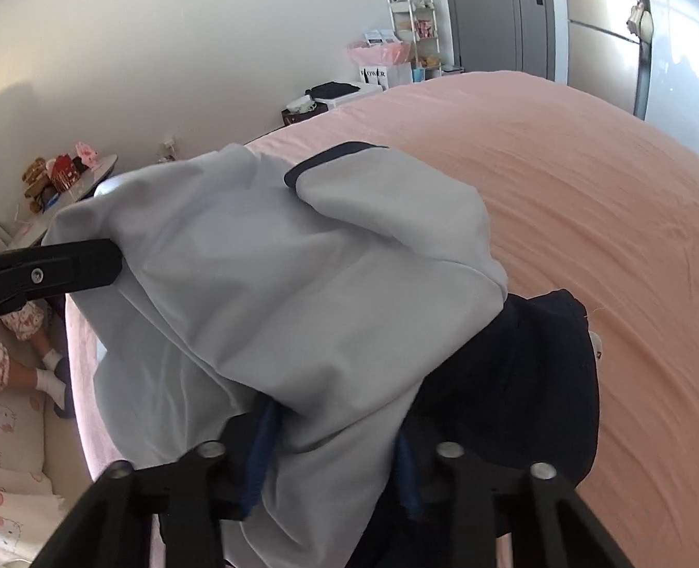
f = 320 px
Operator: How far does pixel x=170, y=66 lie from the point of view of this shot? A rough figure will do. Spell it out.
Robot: forty-four inches
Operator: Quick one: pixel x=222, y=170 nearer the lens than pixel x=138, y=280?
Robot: no
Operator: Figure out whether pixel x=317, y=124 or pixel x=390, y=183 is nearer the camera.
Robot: pixel x=390, y=183
